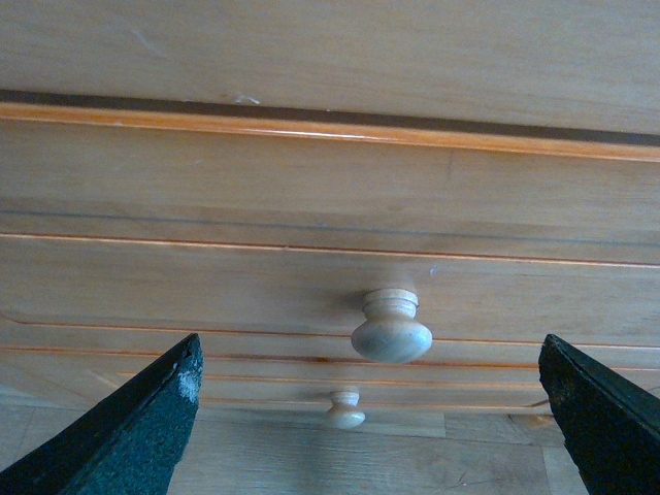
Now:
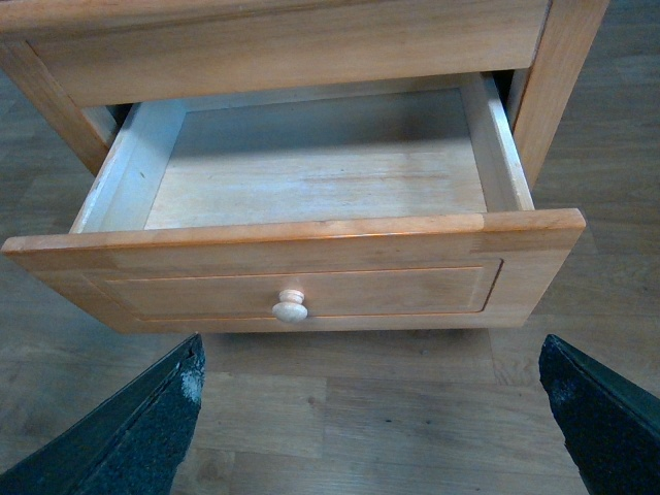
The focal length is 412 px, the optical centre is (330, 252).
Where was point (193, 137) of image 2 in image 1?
hidden
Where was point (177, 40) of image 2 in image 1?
out of view
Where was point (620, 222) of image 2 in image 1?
out of view
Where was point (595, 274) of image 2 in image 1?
out of view
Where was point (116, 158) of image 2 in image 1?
out of view
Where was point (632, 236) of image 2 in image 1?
out of view
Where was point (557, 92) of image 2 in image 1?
out of view
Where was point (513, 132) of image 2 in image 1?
out of view
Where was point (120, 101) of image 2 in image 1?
out of view
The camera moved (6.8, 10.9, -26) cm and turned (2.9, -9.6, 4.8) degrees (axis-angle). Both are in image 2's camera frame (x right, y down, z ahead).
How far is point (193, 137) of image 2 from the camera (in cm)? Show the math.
Same point in image 1: hidden, so can't triangulate
Depth ≈ 47.5 cm
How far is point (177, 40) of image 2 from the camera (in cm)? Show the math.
Same point in image 1: out of view, so can't triangulate
Depth ≈ 29.3 cm
